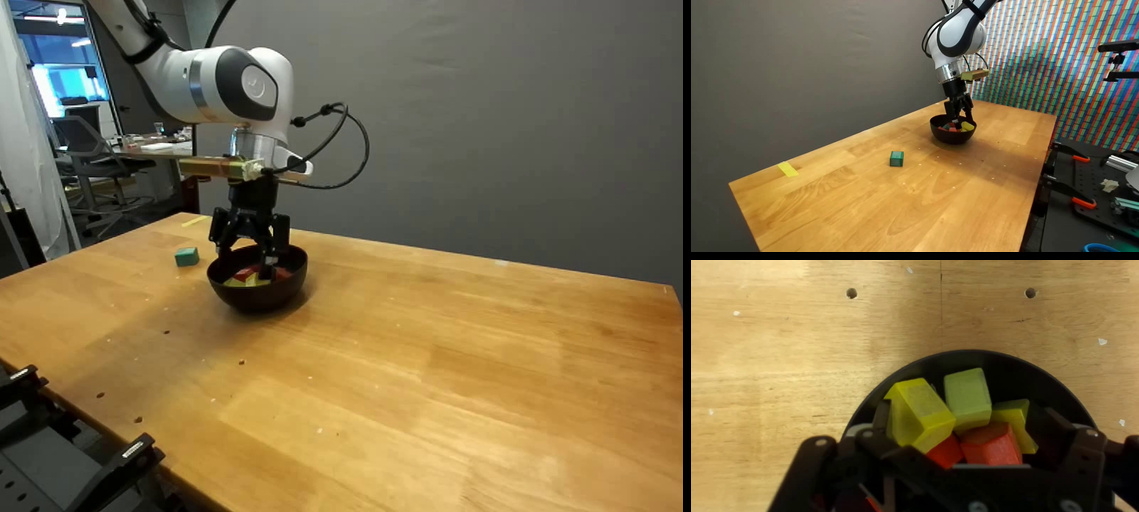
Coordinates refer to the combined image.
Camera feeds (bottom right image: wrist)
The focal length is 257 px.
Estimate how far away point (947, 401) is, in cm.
18.0
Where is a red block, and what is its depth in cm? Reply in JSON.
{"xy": [1003, 451], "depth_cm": 16.6}
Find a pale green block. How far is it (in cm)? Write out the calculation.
Position in the image: (966, 400)
Opposite edges: (961, 371), (975, 427)
Size in the image = sqrt((975 - 961)^2 + (427 - 371)^2) = 58 px
Physical size ≈ 4.1 cm
Depth = focal length * physical size / size in the image = 257 * 4.1 / 58 = 18.2 cm
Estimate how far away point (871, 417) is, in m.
0.170
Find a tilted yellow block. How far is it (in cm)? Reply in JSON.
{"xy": [922, 403], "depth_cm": 16.4}
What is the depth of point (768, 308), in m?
0.227
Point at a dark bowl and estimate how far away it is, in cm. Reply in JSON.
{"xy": [1027, 382], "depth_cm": 17.1}
